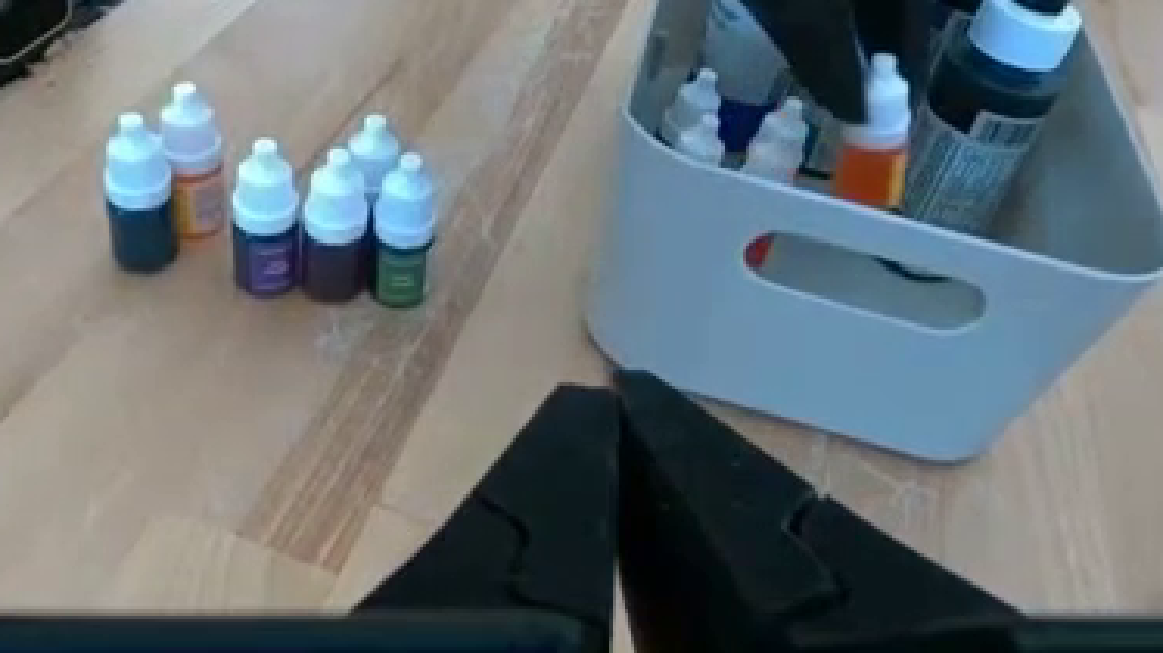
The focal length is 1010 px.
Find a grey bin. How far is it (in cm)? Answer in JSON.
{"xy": [897, 359], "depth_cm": 26.0}
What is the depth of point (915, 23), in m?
0.272
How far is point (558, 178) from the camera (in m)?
0.355
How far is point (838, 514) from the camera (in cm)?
7.2
